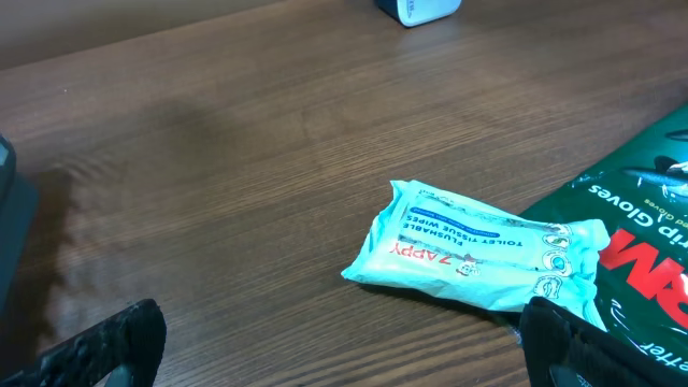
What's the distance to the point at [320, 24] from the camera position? About 17.7 inches from the camera.
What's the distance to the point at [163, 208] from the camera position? About 10.7 inches from the camera.
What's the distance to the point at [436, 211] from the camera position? About 7.8 inches from the camera.
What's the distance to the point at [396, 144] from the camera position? About 11.4 inches from the camera.
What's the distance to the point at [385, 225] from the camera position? About 8.0 inches from the camera.
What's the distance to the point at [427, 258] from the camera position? About 7.2 inches from the camera.
